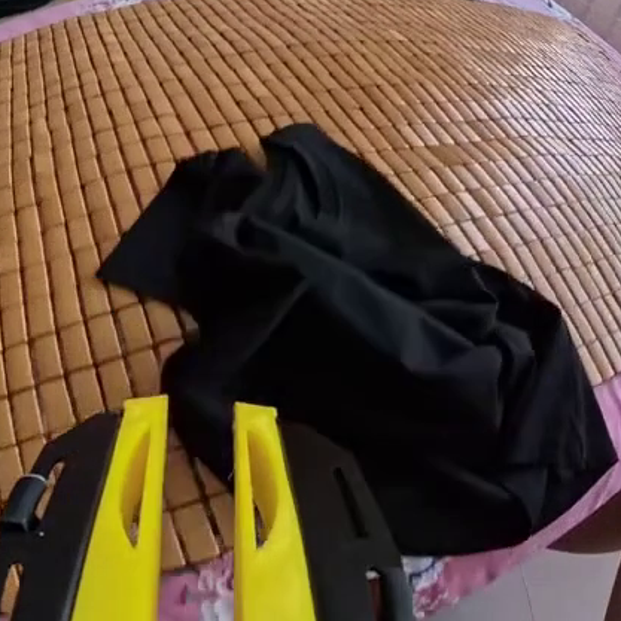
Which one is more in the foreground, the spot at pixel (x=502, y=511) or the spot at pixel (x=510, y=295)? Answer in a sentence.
The spot at pixel (x=502, y=511) is in front.
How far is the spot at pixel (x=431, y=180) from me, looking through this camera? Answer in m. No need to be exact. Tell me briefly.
Estimated at 0.52 m.
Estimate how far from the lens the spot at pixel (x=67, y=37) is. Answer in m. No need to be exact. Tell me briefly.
0.60 m, roughly.
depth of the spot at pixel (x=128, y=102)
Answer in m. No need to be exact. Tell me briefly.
0.50 m from the camera.
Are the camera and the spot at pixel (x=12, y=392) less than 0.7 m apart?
yes
